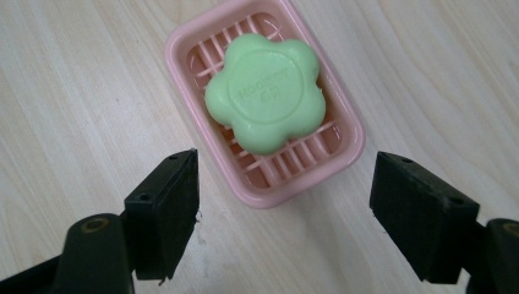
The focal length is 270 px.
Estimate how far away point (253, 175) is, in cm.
15.9
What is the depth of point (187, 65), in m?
0.164
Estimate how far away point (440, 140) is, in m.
0.181
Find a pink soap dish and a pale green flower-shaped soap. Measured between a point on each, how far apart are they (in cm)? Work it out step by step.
Pink soap dish: at (267, 179), depth: about 16.2 cm
Pale green flower-shaped soap: at (263, 94), depth: about 13.3 cm
Offset in the image plane: about 4.6 cm
Depth offset = 16.2 - 13.3 = 2.9 cm
Total distance = sqrt(offset in the image plane^2 + depth offset^2) = sqrt(4.6^2 + 2.9^2) = 5.4 cm
